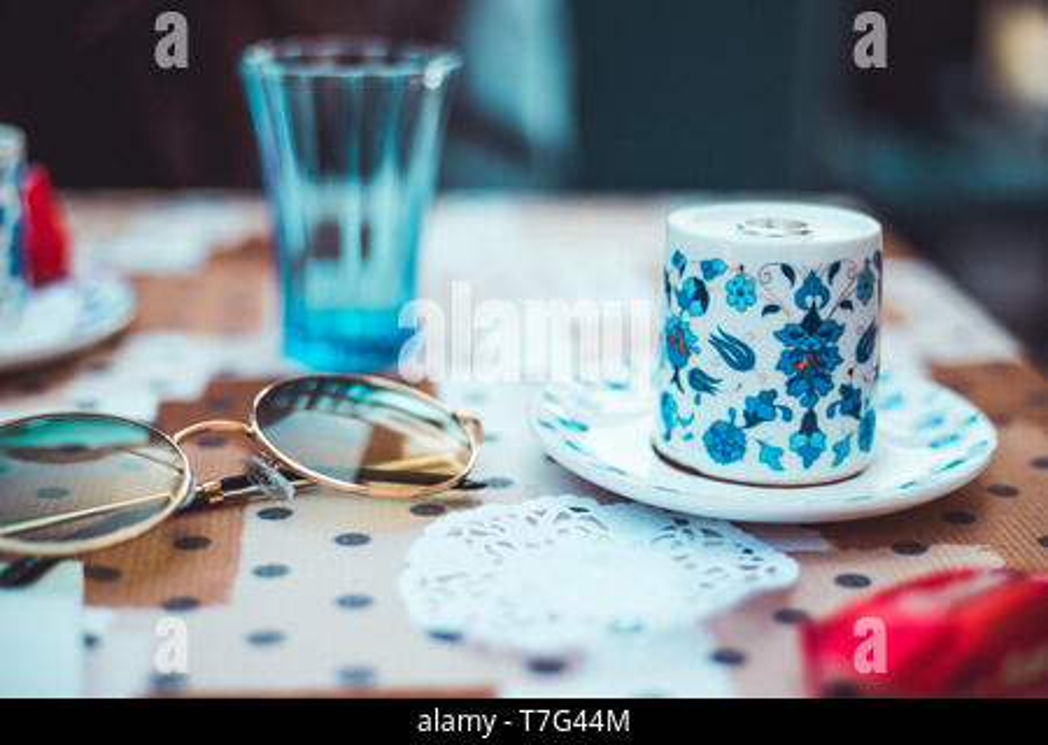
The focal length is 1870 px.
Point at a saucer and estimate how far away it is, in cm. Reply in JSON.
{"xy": [888, 485], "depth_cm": 47.5}
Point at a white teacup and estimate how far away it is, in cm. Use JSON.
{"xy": [769, 343], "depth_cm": 46.2}
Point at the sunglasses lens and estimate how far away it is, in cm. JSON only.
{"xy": [364, 434], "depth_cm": 49.8}
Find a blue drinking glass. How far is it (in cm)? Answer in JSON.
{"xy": [348, 185], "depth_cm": 57.1}
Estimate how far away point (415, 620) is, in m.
0.42
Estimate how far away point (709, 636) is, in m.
0.42
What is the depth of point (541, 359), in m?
0.60
